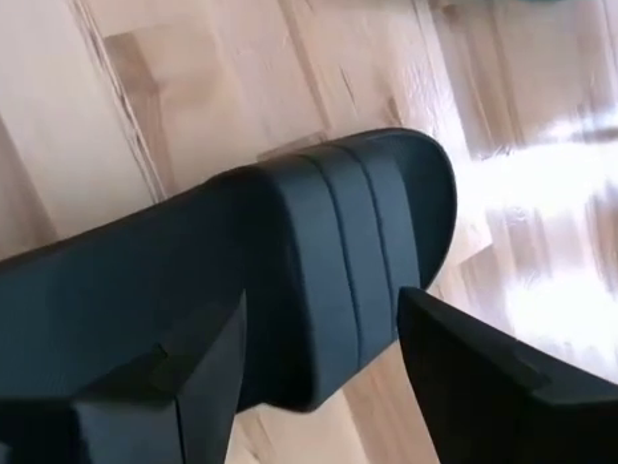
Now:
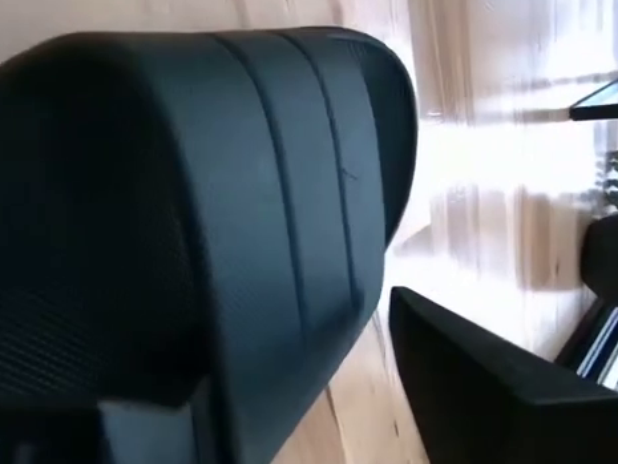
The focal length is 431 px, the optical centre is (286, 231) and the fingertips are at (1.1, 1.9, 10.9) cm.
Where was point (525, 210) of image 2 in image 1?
[602, 224]
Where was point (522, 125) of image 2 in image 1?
[587, 146]
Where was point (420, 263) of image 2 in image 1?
[486, 279]
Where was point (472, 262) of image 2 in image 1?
[543, 275]
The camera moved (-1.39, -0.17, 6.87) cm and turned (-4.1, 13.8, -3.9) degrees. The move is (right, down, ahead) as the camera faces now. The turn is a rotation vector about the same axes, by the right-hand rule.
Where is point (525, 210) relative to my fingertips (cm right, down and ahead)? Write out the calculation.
Match in image 1: (602, 224)
Lens distortion: small
Without the rotation = (602, 224) rotated by (4.1, -13.8, 3.9) degrees = (465, 211)
Disparity in x = 465 − 525 = -60 px
Pixels from centre = 465 − 286 = 179 px
Depth = (focal length × move right − pixels from centre × move ahead) ÷ disparity = (431 × (-1.39) − 179 × 6.87) ÷ (-60) = (-599.09 − 1229.73) ÷ (-60) = -1828.82 ÷ (-60) = 30.5 cm
Right of the camera ≈ 17.1 cm
Down from the camera ≈ -1.5 cm
Offset = (right, down, depth) − fingertips = (17.1, -1.5, 30.5) − (1.1, 1.9, 10.9) = (16.0, -3.4, 19.6) cm
Between the fingers? no
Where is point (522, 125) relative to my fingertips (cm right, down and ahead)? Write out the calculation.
Match in image 1: (587, 146)
Lens distortion: small
Without the rotation = (587, 146) rotated by (4.1, -13.8, 3.9) degrees = (461, 141)
Disparity in x = 461 − 522 = -61 px
Pixels from centre = 461 − 286 = 175 px
Depth = (focal length × move right − pixels from centre × move ahead) ÷ disparity = (431 × (-1.39) − 175 × 6.87) ÷ (-61) = (-599.09 − 1202.25) ÷ (-61) = -1801.34 ÷ (-61) = 29.5 cm
Right of the camera ≈ 16.4 cm
Down from the camera ≈ -7.3 cm
Offset = (right, down, depth) − fingertips = (16.4, -7.3, 29.5) − (1.1, 1.9, 10.9) = (15.3, -9.2, 18.6) cm
Between the fingers? no
